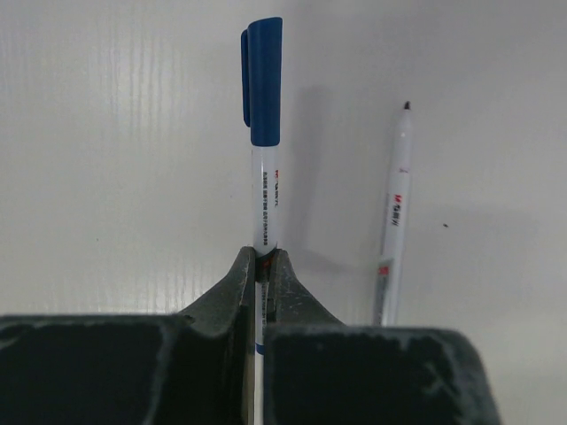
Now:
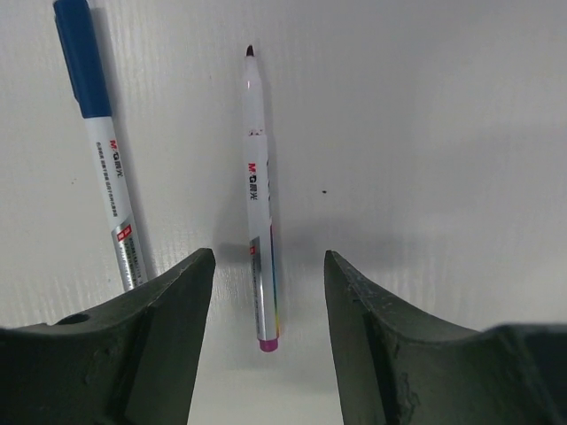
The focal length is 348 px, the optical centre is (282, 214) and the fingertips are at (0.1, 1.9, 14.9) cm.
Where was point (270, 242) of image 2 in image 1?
[400, 264]
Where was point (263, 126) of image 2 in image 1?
[410, 165]
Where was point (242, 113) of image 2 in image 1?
[392, 154]
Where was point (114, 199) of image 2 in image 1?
[268, 229]
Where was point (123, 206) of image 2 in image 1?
[274, 237]
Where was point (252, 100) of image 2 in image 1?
[405, 143]
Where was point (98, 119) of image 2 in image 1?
[268, 148]
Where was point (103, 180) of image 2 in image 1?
[261, 209]
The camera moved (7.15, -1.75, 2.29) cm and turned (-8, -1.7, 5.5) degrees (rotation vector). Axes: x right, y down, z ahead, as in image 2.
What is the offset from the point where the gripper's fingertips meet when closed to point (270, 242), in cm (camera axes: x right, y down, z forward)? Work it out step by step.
Same point in image 1: (400, 264)
Lens distortion: small
With the camera's turn undone = (400, 264) rotated by (8, 1.7, -5.5) degrees = (413, 203)
Disparity in x = 413 - 270 = 143 px
Pixels from centre = 413 - 282 = 131 px
Depth = (focal length · move right - pixels from centre · move ahead) / disparity = (348 · 7.15 - 131 · 2.29) / 143 = (2488.2 - 299.99) / 143 = 2188.21 / 143 = 15.3 cm
Right of the camera = (x - centre x) · depth / focal length = (270 - 282) · 15.3 / 348 = -0.5 cm
Down from the camera = (y - centre y) · depth / focal length = (242 - 214) · 15.3 / 348 = 1.2 cm
From the fingertips = (right, down, depth) - fingertips = (-0.5, 1.2, 15.3) - (0.1, 1.9, 14.9) = (-0.6, -0.7, 0.4) cm
Would closing now pinch that exact spot? maybe
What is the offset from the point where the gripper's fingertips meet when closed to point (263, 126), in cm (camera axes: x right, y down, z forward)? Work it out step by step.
Same point in image 1: (410, 165)
Lens distortion: small
With the camera's turn undone = (410, 165) rotated by (8, 1.7, -5.5) degrees = (418, 100)
Disparity in x = 418 - 263 = 155 px
Pixels from centre = 418 - 282 = 136 px
Depth = (focal length · move right - pixels from centre · move ahead) / disparity = (348 · 7.15 - 136 · 2.29) / 155 = (2488.2 - 311.44) / 155 = 2176.76 / 155 = 14.0 cm
Right of the camera = (x - centre x) · depth / focal length = (263 - 282) · 14.0 / 348 = -0.8 cm
Down from the camera = (y - centre y) · depth / focal length = (126 - 214) · 14.0 / 348 = -3.5 cm
From the fingertips = (right, down, depth) - fingertips = (-0.8, -3.5, 14.0) - (0.1, 1.9, 14.9) = (-0.9, -5.4, -0.9) cm
Would closing now pinch that exact spot? no
